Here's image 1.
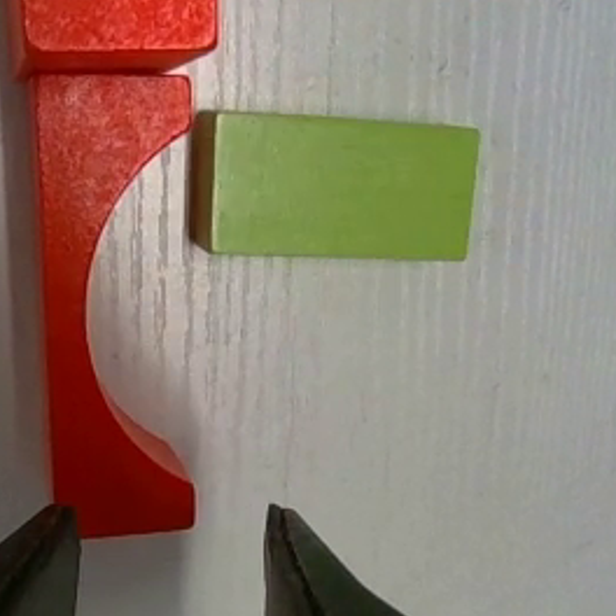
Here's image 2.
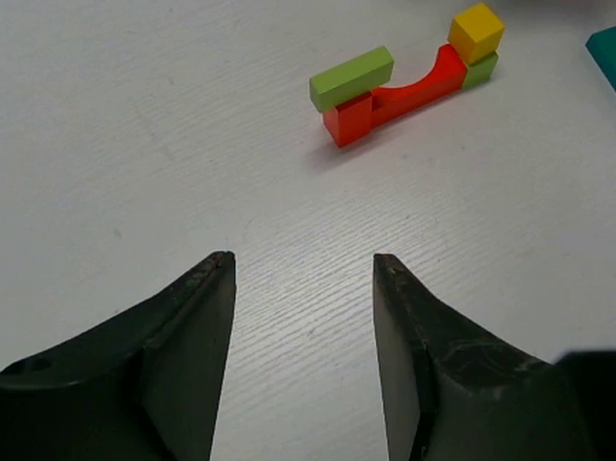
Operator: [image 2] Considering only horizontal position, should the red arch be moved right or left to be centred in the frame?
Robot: left
